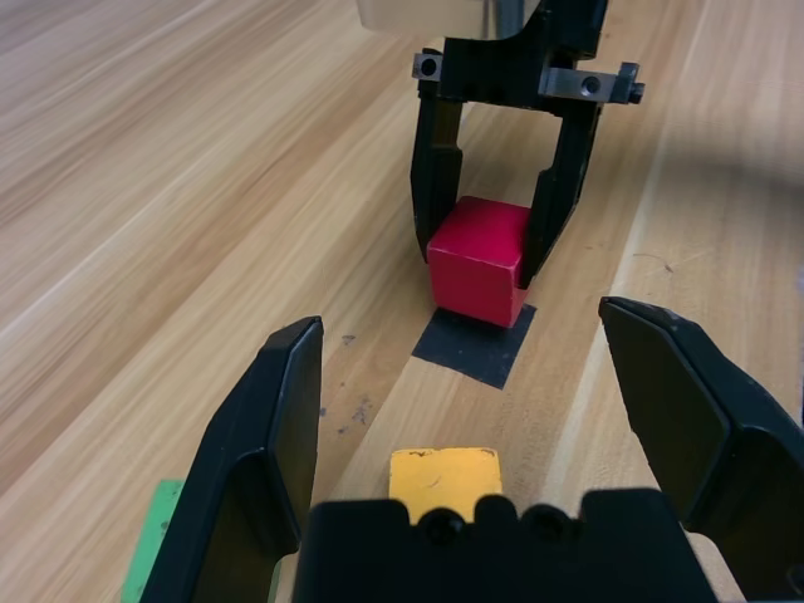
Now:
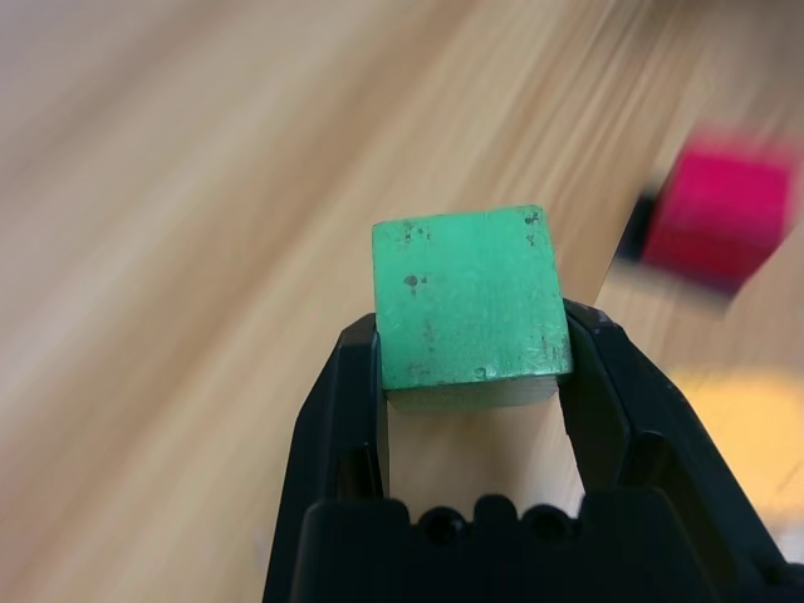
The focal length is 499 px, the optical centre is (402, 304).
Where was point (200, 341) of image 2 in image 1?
[47, 403]
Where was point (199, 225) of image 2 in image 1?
[68, 299]
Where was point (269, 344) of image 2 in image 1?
[110, 406]
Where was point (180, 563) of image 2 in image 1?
out of view
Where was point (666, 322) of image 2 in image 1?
[457, 380]
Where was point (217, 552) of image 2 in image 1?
out of view
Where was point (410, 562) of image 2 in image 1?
on the gripper
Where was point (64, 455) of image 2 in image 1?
out of view
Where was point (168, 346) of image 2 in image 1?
[16, 409]
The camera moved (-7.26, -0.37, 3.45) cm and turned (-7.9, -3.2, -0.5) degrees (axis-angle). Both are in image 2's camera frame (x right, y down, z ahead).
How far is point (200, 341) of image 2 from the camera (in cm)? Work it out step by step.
Match in image 1: (47, 403)
Lens distortion: small
With the camera's turn undone = (47, 403) rotated by (7.9, 3.2, 0.5) degrees = (92, 328)
Shift in x = 92 − 200 = -108 px
Pixels from centre = 92 − 402 = -310 px
Depth = (focal length × move right − pixels from centre × move ahead) / shift = (499 × (-7.26) − (-310) × 3.45) / (-108) = (-3622.74 − (-1069.5)) / (-108) = -2553.24 / (-108) = 23.6 cm
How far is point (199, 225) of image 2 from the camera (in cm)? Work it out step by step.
Match in image 1: (68, 299)
Lens distortion: small
With the camera's turn undone = (68, 299) rotated by (7.9, 3.2, 0.5) degrees = (104, 228)
Shift in x = 104 − 199 = -95 px
Pixels from centre = 104 − 402 = -298 px
Depth = (focal length × move right − pixels from centre × move ahead) / shift = (499 × (-7.26) − (-298) × 3.45) / (-95) = (-3622.74 − (-1028.1)) / (-95) = -2594.64 / (-95) = 27.3 cm
